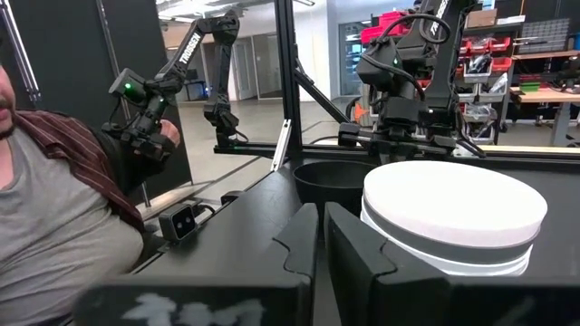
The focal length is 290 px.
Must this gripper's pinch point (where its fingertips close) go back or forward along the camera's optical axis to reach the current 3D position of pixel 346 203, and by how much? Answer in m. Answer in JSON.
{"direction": "forward", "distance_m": 0.293}

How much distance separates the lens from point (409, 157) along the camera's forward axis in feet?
1.580

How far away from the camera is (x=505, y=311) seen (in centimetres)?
3.5

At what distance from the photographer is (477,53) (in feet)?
6.456

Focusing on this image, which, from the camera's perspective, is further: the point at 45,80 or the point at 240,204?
the point at 45,80

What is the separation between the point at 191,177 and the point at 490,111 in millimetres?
2717

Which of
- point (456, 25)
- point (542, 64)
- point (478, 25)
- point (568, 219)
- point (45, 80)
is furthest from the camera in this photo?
point (542, 64)

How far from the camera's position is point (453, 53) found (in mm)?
579

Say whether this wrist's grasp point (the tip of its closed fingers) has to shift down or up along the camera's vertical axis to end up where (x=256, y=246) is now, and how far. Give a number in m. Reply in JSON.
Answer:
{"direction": "down", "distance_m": 0.101}

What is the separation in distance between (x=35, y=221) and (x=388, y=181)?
51.7 centimetres

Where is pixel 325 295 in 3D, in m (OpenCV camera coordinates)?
(0.039, 0.148, 0.328)

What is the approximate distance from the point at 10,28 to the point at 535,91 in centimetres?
344.3

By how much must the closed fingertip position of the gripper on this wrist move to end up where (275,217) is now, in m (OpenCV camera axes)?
(-0.038, 0.073, 0.392)

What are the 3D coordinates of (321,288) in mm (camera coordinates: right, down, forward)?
(35, 145, 339)

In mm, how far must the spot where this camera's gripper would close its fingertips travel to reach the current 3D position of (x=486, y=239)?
182

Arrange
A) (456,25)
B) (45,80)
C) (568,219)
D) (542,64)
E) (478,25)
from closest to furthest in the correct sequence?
(568,219) → (456,25) → (45,80) → (478,25) → (542,64)

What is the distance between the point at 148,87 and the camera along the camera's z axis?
621mm

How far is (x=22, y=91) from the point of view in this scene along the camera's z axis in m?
1.747

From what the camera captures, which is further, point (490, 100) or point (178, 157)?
point (178, 157)

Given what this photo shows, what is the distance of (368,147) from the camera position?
0.489m

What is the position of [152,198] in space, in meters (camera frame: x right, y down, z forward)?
(-1.268, 0.317, 2.668)

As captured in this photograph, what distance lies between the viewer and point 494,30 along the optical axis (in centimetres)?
203.1

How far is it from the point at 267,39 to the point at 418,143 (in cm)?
467.7

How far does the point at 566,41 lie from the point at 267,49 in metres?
3.688

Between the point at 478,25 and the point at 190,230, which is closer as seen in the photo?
the point at 190,230

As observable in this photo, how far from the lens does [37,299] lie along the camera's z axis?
43.6 centimetres

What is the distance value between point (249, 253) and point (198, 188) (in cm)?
263.7
